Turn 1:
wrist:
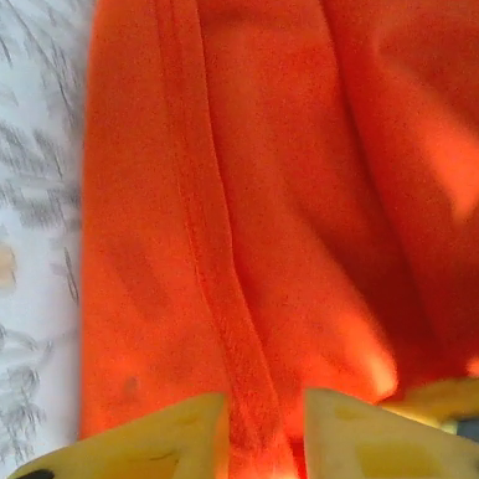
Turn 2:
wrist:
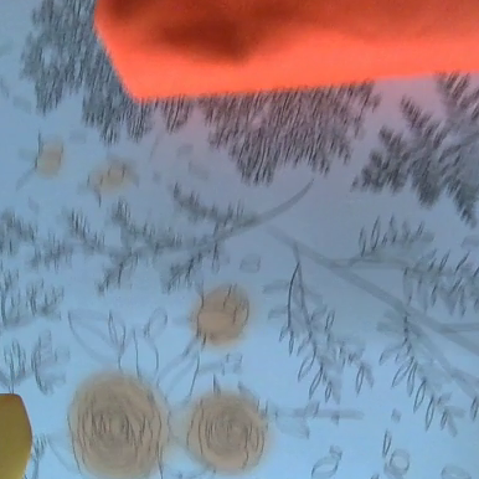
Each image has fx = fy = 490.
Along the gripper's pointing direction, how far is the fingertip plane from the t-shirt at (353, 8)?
8.1 cm
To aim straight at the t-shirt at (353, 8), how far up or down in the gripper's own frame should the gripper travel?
7.1 cm up
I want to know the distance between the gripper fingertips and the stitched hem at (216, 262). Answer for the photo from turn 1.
9.2 cm
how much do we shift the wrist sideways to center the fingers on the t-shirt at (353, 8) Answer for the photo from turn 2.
2.5 cm to the right
